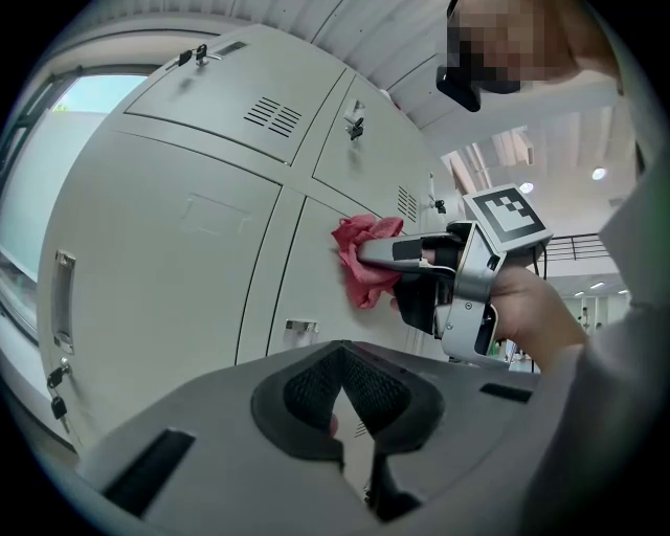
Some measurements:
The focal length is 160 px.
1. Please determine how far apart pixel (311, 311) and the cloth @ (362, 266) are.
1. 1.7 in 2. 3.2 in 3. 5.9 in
2. 3.2 in
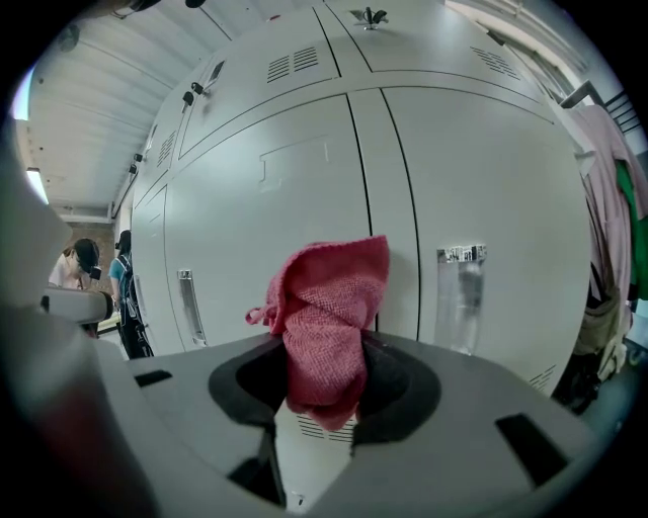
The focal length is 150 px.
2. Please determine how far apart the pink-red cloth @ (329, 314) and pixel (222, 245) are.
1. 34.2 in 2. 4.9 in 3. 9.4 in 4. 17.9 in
2. 4.9 in
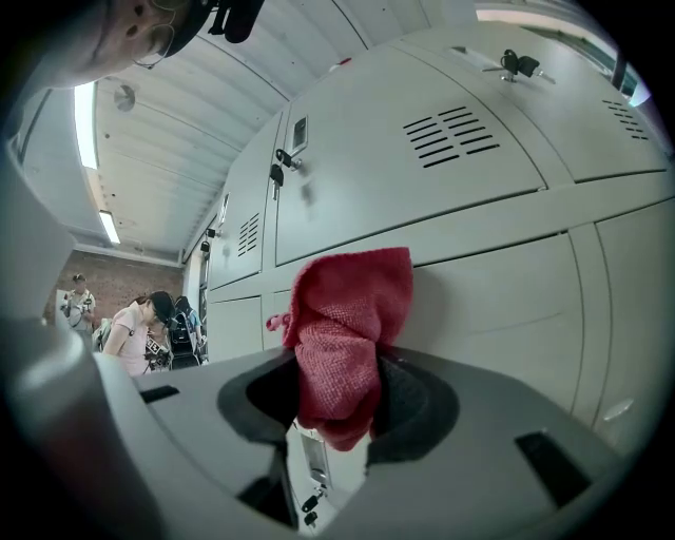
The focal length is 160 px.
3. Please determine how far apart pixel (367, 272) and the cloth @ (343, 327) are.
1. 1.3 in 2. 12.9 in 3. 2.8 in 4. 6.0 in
1. 1.3 in
